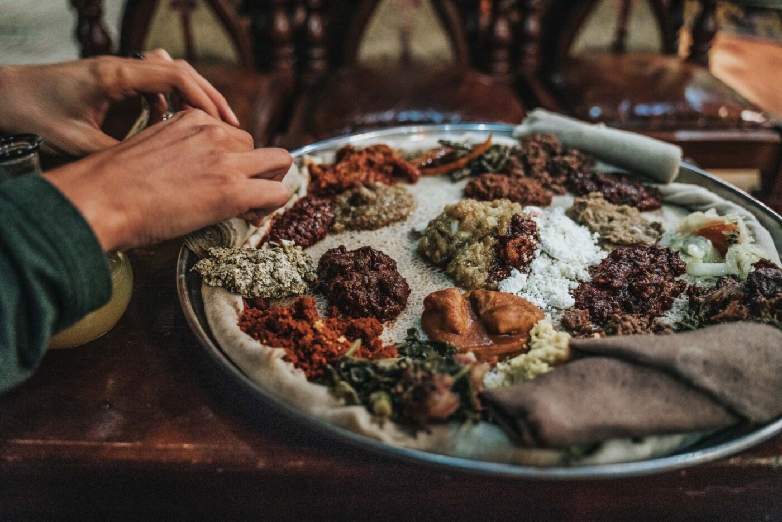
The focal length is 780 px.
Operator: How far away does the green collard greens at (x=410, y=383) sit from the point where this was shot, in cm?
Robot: 44.3
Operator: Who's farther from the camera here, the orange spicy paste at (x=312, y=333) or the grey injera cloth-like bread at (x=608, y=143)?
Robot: grey injera cloth-like bread
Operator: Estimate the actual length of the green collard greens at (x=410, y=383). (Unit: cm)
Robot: 8.9
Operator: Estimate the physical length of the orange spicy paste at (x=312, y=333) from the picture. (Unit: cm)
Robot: 10.1
